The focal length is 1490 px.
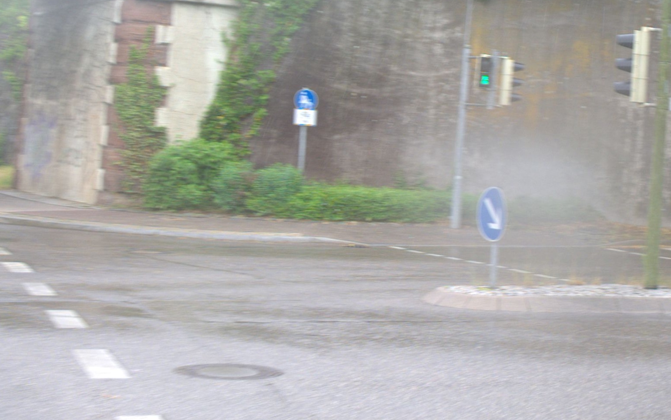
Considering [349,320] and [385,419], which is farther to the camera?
[349,320]

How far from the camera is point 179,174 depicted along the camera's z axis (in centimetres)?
2963

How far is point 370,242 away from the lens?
2575cm

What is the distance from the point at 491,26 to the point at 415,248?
614 centimetres

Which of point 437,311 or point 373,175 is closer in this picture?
point 437,311

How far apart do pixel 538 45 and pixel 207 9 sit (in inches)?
280

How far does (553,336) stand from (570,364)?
209 centimetres

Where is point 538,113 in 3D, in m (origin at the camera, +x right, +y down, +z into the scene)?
(3.97, -1.87, 29.17)

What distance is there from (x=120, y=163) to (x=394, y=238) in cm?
782

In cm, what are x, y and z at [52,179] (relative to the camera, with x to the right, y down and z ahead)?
(-691, -73, 3629)

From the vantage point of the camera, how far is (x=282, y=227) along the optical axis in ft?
89.3

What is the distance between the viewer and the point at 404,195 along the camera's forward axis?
1100 inches

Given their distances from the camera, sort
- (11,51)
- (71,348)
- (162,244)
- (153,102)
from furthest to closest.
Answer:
(11,51) → (153,102) → (162,244) → (71,348)

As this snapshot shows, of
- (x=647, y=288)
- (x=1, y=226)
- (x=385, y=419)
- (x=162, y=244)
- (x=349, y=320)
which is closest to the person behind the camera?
(x=385, y=419)

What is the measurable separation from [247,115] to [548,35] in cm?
649

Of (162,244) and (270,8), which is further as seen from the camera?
(270,8)

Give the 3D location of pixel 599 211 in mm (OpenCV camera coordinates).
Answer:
(5061, 24, 28696)

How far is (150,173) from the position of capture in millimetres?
31085

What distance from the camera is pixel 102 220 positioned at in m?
27.9

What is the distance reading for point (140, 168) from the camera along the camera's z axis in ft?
102

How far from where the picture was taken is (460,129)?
29487 mm

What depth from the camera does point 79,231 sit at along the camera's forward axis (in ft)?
89.9

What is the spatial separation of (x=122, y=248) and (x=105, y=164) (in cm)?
890
